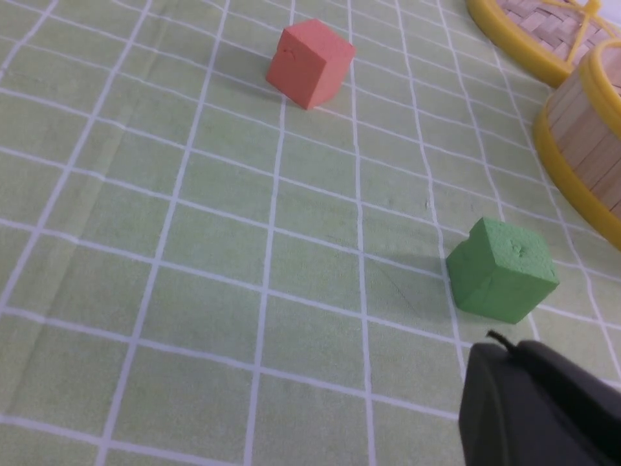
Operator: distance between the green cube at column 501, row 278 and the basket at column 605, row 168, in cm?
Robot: Approx. 16.1 cm.
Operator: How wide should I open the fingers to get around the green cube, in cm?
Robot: Approx. 4.6 cm.
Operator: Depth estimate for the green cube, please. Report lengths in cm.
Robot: Approx. 27.3 cm.
